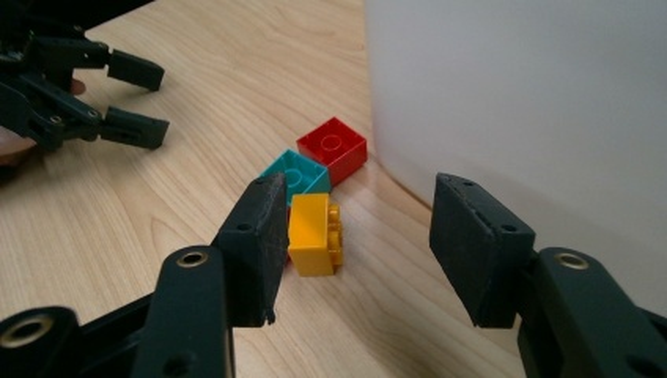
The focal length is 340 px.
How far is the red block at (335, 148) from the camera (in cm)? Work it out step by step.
Actual size ~ 3.6 cm
Opposite edges: (316, 129), (356, 169)
Apparent size = sqrt((356 - 316)**2 + (169 - 129)**2) = 57 px
Distance = focal length * actual size / apparent size = 340 * 3.6 / 57 = 21.5 cm
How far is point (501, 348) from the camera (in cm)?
15.0
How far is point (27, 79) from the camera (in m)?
0.208
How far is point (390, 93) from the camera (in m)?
0.154
